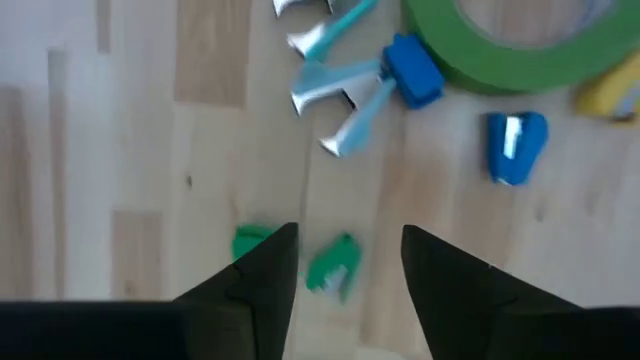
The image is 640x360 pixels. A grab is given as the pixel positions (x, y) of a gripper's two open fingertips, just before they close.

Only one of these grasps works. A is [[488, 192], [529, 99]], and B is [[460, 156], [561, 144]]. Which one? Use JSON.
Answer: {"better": "B", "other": "blocked"}

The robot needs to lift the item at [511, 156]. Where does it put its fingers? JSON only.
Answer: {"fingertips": [[468, 149], [553, 145]]}

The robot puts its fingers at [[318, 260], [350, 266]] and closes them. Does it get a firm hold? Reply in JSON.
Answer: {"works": false, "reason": "too_narrow"}

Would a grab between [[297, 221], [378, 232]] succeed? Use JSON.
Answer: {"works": false, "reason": "slips"}

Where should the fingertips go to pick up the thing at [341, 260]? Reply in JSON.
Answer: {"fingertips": [[295, 253], [374, 271]]}

